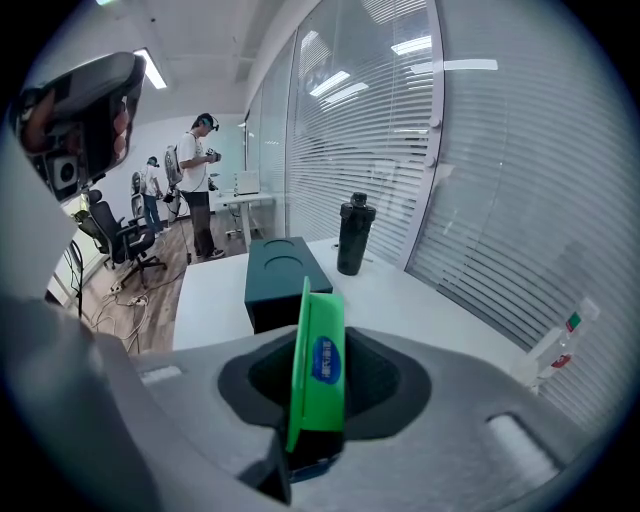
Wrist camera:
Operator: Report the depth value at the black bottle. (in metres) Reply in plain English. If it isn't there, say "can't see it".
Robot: About 0.358 metres.
